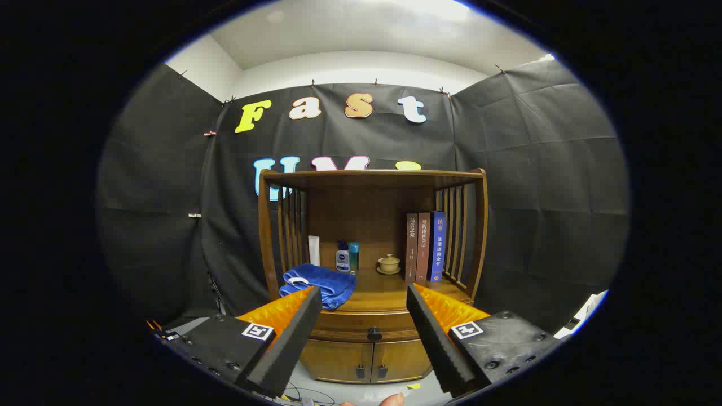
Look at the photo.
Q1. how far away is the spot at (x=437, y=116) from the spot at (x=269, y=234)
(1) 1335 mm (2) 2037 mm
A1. 1

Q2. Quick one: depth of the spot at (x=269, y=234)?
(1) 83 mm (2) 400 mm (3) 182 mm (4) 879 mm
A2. 2

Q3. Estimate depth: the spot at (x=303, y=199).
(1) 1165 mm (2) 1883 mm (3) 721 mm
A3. 3

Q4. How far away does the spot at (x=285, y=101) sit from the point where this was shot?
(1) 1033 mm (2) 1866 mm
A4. 1

